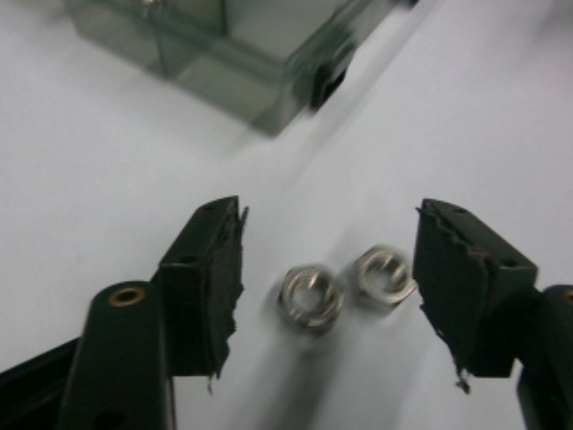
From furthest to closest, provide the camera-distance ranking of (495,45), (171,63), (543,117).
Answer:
(495,45) → (543,117) → (171,63)

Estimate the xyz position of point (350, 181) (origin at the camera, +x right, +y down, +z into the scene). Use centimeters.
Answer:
(2.8, -1.4, 17.0)

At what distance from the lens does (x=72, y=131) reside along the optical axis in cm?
17.3

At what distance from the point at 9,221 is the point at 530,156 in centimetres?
22.9

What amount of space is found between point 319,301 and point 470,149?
109mm

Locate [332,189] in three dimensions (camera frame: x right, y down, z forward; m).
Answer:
(0.020, -0.011, 0.167)

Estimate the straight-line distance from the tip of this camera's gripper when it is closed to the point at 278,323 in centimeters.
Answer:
4.0

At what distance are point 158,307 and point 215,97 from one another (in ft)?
0.441

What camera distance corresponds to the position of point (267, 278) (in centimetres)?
14.4

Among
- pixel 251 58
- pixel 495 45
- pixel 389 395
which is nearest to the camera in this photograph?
pixel 389 395

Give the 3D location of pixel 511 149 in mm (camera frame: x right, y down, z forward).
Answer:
(110, -32, 187)

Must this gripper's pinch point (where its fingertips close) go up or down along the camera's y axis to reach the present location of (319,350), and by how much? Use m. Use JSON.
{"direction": "down", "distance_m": 0.039}

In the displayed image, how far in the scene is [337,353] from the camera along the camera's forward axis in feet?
0.433

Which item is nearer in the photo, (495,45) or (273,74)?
(273,74)

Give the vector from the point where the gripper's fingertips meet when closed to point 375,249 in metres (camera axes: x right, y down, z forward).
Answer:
(0.020, 0.005, 0.027)

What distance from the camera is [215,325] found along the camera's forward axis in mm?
78

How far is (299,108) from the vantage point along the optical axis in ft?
0.598

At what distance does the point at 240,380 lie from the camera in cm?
12.6

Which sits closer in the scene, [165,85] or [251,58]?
[251,58]

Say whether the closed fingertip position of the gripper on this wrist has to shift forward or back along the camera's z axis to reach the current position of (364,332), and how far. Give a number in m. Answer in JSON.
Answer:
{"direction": "forward", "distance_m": 0.023}

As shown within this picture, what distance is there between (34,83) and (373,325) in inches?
7.43

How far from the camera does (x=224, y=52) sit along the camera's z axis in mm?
151

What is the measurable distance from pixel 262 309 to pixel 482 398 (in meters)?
0.080

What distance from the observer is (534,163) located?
7.23 inches

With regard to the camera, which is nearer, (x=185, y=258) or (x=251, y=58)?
(x=185, y=258)

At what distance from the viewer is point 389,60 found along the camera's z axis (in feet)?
0.706

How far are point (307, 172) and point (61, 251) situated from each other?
0.331ft
